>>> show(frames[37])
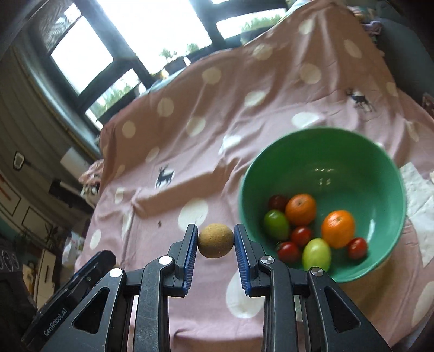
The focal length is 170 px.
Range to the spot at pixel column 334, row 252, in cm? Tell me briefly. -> That's 15.5 cm.
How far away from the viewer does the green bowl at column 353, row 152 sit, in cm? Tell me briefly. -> Roughly 17.2 cm.
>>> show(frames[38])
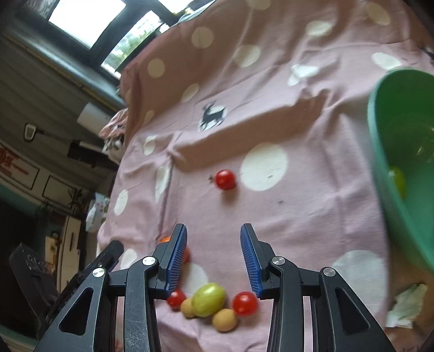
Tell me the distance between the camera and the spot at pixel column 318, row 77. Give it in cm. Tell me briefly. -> The depth is 20.1 cm.
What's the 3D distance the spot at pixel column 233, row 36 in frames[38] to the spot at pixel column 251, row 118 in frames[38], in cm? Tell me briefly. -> Straight line: 30.9 cm.
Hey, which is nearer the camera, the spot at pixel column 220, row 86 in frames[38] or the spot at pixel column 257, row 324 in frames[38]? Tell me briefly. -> the spot at pixel column 257, row 324 in frames[38]
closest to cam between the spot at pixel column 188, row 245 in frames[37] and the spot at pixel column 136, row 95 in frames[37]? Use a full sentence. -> The spot at pixel column 188, row 245 in frames[37] is the nearer one.
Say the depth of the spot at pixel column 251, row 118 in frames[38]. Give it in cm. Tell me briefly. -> About 23.1 cm.
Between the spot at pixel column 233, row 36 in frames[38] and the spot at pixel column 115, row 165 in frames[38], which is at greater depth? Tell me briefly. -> Probably the spot at pixel column 115, row 165 in frames[38].
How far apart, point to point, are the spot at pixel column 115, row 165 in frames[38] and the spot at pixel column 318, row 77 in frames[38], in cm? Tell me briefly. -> About 145.7 cm.
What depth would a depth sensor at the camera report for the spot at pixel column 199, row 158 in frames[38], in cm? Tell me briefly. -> The depth is 28.7 cm.
